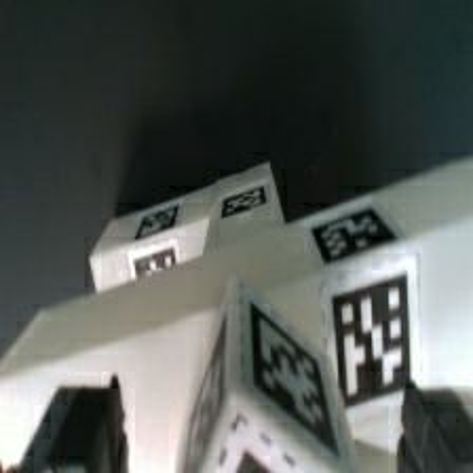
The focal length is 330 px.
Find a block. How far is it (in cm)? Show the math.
Pixel: (248, 203)
Endpoints: (212, 214), (278, 192)
Size in the image = √((278 - 212)² + (214 - 192)²) = 70 px
Actual size ≈ 3.0 cm
Distance = focal length × actual size / size in the image = 330 × 3.0 / 70 = 14.1 cm
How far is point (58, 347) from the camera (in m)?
0.097
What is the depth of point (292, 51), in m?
0.174
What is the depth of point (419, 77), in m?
0.176
